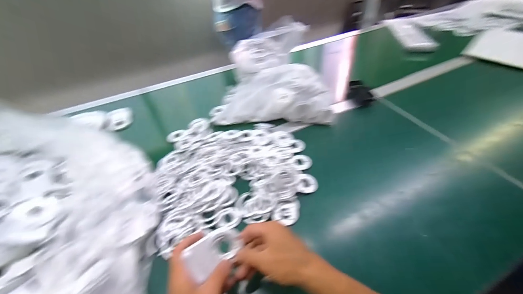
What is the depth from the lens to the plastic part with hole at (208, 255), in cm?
33.2
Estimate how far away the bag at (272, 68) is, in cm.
67.5
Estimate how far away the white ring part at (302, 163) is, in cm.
51.9
